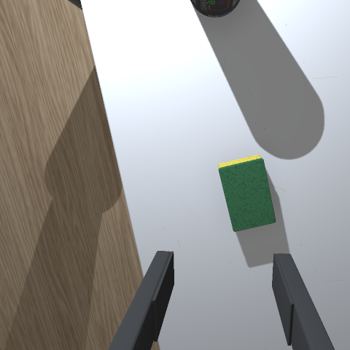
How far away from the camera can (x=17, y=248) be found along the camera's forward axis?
53.70 inches

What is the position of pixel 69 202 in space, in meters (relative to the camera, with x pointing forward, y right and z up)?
(1.281, -0.422, -0.115)

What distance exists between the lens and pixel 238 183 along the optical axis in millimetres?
416

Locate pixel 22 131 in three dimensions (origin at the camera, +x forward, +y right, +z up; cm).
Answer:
(122.7, -57.6, 17.0)

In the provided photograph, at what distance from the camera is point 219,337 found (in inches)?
20.76

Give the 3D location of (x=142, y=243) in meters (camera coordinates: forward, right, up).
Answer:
(0.497, -0.052, -0.113)

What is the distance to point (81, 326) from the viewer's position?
4.707 ft

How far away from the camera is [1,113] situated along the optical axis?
1219 millimetres

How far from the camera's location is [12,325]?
1.47 m

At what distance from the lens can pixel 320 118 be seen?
0.41 metres

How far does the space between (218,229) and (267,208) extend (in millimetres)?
94

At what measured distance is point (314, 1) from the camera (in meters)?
0.38

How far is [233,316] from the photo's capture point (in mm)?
513

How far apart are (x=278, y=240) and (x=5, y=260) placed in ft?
4.28
